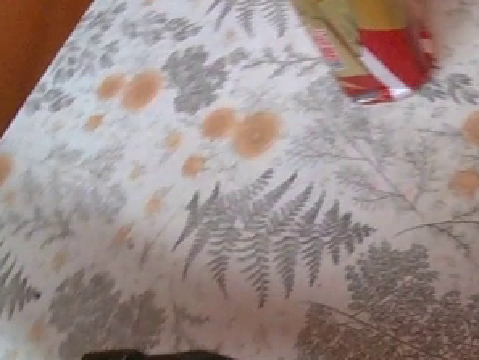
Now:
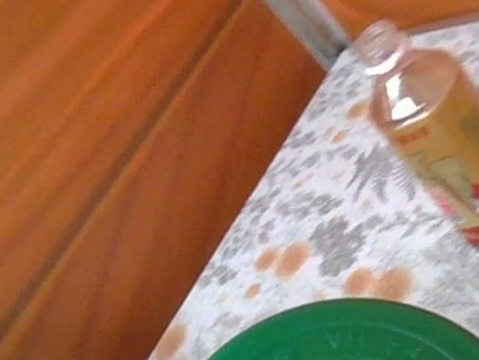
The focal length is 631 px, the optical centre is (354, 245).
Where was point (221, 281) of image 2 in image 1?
[54, 108]
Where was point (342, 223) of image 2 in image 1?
[201, 54]
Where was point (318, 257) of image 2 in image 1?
[172, 90]
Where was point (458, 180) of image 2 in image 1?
[345, 22]
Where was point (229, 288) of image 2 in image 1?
[65, 116]
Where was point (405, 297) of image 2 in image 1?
[271, 144]
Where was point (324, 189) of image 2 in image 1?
[180, 12]
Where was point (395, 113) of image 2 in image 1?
out of view
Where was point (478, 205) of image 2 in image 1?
[361, 53]
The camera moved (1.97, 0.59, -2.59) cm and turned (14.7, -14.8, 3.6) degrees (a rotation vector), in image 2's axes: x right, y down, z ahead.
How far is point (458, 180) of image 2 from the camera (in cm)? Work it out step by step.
Same point in image 1: (345, 22)
Lens distortion: small
Without the rotation = (345, 22) rotated by (-14.7, 14.8, -3.6) degrees = (499, 185)
Shift in x = 499 - 458 = 41 px
Pixels from centre = 499 - 354 = 145 px
Depth = (focal length * move right - pixels from centre * move ahead) / shift = (631 * 1.97 - 145 * (-2.59)) / 41 = (1243.07 - (-375.55)) / 41 = 1618.62 / 41 = 39.5 cm
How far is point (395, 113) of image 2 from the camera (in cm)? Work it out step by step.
Same point in image 1: out of view, so can't triangulate
Depth: about 38.0 cm
